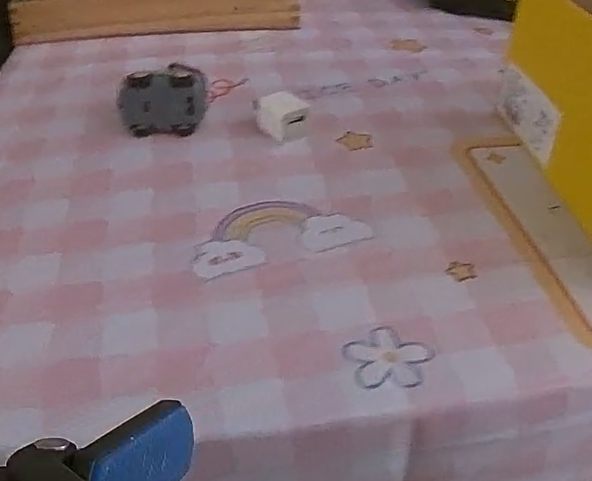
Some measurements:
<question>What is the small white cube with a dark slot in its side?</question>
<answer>It looks like a USB charger plug.</answer>
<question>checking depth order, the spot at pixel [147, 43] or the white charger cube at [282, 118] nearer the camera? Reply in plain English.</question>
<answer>the white charger cube at [282, 118]</answer>
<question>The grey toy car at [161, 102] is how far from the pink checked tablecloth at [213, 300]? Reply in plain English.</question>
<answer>About 17.0 centimetres apart.</answer>
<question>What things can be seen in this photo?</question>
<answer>There is a small grey object with dark wheel-like parts, a white charger cube, a yellow box, a wooden bar and a blue-tipped gripper on a patterned cloth.</answer>
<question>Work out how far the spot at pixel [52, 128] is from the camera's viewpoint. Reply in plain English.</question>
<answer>Its depth is about 44.3 centimetres.</answer>
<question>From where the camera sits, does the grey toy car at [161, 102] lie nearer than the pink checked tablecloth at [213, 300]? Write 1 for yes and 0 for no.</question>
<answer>0</answer>
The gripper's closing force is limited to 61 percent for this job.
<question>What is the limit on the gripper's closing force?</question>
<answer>61 percent</answer>
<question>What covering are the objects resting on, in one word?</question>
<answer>Tablecloth</answer>
